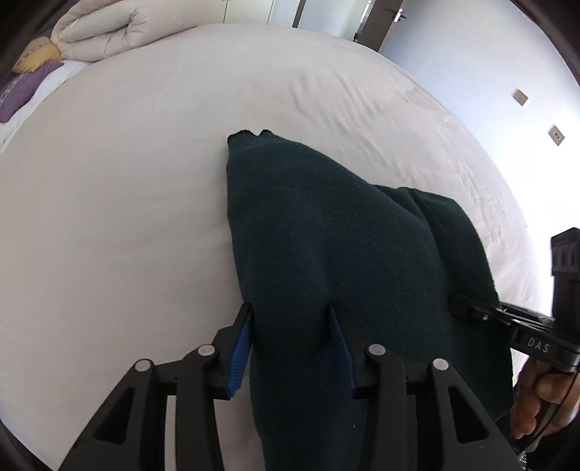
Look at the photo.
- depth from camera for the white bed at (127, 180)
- ~171 mm
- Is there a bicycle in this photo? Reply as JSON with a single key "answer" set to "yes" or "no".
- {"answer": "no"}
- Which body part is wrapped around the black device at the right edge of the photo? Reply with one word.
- Hand
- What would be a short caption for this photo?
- Grippers handling dark fabric on a pale surface
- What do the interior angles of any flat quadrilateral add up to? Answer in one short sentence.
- They add up to 360 degrees.
